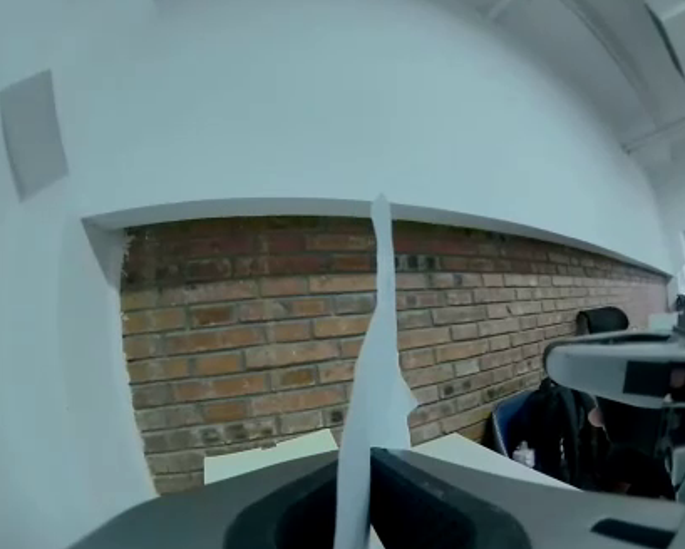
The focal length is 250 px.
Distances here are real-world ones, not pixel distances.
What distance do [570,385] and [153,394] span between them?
2.435ft

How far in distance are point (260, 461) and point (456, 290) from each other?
0.753 m

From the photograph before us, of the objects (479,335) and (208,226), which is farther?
(479,335)

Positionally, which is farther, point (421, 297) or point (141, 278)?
point (421, 297)

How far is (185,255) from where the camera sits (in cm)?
59.2

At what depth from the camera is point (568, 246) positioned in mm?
1073

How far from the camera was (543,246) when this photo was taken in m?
0.991

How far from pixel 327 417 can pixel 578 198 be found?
1.488 metres

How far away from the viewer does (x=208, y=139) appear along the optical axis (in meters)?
0.514

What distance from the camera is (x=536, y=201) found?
81.5cm

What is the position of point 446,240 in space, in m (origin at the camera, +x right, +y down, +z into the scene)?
(0.343, -0.123, 0.815)

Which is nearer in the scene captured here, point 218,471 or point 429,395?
point 218,471

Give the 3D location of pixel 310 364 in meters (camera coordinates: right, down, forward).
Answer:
(-0.083, 0.224, 0.607)

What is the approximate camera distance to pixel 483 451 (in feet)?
1.681

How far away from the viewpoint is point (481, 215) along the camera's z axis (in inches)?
27.28

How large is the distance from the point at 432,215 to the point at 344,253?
270mm

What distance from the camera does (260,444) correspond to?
52.0 cm

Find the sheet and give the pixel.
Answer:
(374, 355)
